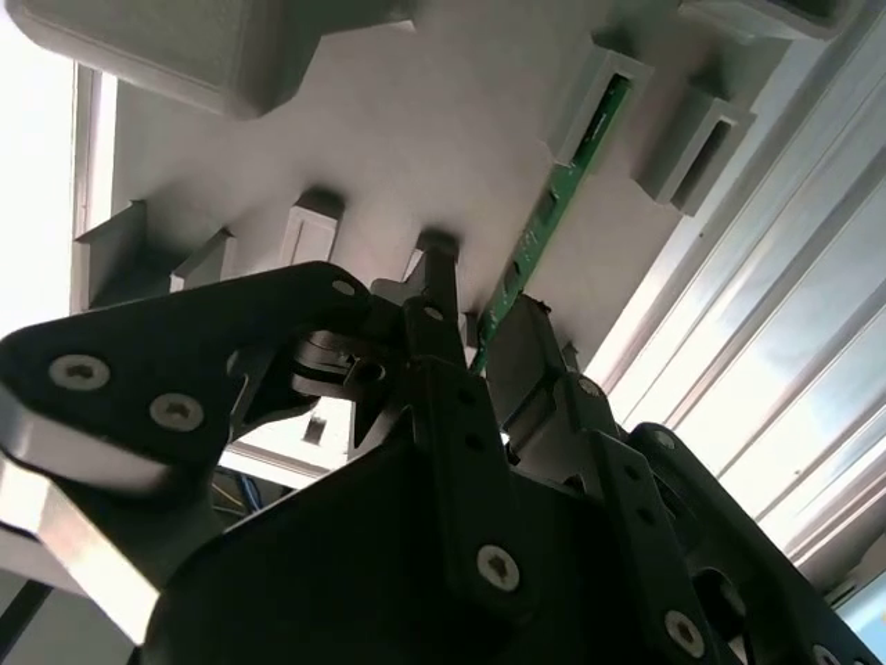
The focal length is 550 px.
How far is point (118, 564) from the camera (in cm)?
6.3
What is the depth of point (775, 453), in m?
0.272
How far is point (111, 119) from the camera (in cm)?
20.2
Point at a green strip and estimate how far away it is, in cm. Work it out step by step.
Location: (564, 180)
Edges: (479, 341), (620, 76)
Apparent span = sqrt((620 - 479)^2 + (341 - 76)^2) = 300 px
Actual span: about 10.6 cm
Distance from the camera = focal length * actual span / apparent span = 550 * 10.6 / 300 = 19.4 cm
